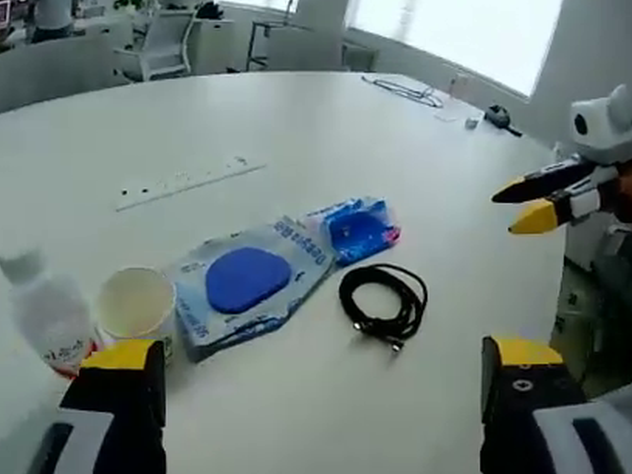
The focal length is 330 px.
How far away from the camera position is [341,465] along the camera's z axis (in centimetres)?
23.4

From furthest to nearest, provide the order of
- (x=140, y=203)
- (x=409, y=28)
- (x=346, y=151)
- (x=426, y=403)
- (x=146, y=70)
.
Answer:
(x=409, y=28) → (x=146, y=70) → (x=346, y=151) → (x=140, y=203) → (x=426, y=403)

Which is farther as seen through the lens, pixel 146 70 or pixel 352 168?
pixel 146 70

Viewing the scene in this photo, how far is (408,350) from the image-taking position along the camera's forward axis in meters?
0.345

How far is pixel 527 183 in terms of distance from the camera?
29.1 centimetres

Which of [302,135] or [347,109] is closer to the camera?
[302,135]

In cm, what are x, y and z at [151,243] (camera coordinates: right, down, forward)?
(-21.1, 1.3, 38.0)

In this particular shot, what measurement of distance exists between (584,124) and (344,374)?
14.09 inches

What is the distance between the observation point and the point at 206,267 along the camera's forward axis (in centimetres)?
36.4

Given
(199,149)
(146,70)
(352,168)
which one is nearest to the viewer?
(199,149)

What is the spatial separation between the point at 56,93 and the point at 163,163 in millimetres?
640

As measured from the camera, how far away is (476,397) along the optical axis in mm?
304

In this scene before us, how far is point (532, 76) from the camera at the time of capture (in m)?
1.716

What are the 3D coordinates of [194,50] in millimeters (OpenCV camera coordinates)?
(-1251, -1841, 2727)

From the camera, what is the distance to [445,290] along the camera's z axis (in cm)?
43.2

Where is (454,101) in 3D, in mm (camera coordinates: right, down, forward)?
(794, -756, 1621)

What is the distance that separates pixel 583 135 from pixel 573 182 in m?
0.055

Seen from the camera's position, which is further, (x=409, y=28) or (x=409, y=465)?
(x=409, y=28)

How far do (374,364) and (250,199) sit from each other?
0.311 metres

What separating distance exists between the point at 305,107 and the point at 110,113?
54.8 cm

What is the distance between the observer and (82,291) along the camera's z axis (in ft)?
0.976

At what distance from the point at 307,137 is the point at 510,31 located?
6.774 ft

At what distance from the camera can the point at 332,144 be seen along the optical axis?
729 mm
